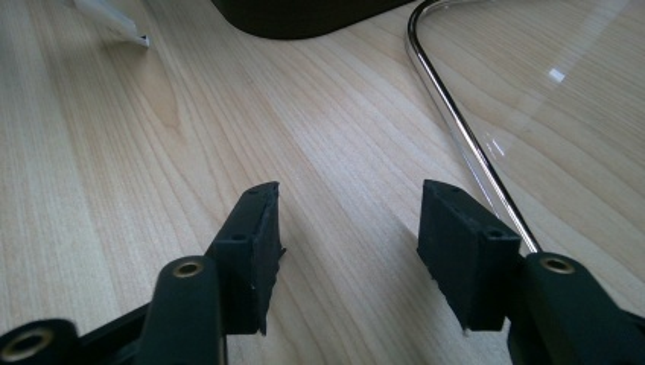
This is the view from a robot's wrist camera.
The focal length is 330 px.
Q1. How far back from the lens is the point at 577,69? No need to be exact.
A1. 15 cm

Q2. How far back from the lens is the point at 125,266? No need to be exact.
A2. 11 cm

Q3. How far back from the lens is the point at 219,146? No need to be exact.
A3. 13 cm

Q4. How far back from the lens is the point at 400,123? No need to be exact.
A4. 14 cm

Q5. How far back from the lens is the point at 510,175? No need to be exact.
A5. 12 cm

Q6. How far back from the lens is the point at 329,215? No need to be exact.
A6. 11 cm

